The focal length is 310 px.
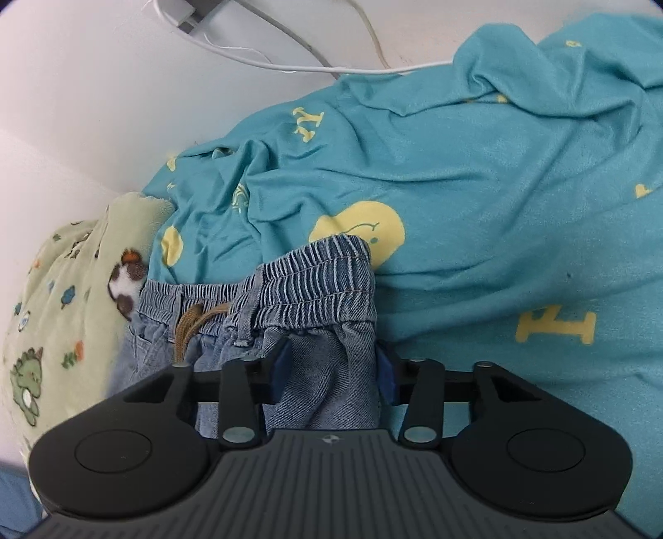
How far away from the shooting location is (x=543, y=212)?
131 mm

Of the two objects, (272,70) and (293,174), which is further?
(272,70)

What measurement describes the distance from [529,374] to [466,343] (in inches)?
1.40

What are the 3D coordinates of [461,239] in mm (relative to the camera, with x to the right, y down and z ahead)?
(69, -16, 157)

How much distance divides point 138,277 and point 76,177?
0.844m

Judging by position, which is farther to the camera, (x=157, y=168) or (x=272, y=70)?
(x=157, y=168)

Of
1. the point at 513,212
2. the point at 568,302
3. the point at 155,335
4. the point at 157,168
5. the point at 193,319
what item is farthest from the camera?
the point at 157,168

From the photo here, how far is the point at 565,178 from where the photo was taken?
127mm

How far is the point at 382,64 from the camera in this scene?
30.6 cm

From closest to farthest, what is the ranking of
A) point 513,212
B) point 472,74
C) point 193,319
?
point 513,212 → point 472,74 → point 193,319

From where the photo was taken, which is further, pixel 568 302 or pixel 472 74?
pixel 472 74

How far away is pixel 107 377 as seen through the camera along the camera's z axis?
1.235 feet

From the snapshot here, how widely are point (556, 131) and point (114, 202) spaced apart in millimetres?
659

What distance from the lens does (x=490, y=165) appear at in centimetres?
16.0

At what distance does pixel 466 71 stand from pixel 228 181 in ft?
0.843

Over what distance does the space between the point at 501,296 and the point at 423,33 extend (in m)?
0.286

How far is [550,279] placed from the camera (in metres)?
0.115

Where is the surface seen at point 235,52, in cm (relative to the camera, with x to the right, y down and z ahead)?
(-12.8, -28.4, 32.1)

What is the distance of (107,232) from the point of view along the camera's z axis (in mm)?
452

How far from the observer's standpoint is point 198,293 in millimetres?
256

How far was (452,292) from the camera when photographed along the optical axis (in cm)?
15.2

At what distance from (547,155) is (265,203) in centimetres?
22.7

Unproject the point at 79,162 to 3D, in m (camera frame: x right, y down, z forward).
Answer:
(-0.850, -0.357, 0.732)
